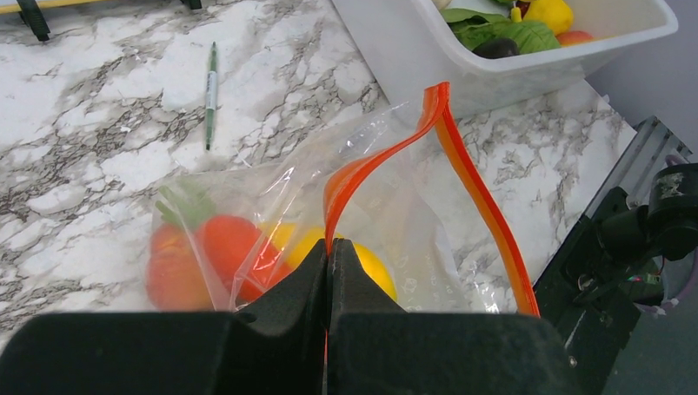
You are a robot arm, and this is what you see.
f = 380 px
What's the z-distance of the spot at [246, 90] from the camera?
0.41 m

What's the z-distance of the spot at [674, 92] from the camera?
0.61 m

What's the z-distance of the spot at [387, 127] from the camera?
0.45 m

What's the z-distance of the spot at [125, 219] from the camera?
0.32 m

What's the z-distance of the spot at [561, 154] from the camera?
0.54 m

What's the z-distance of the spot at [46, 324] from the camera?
0.03 m

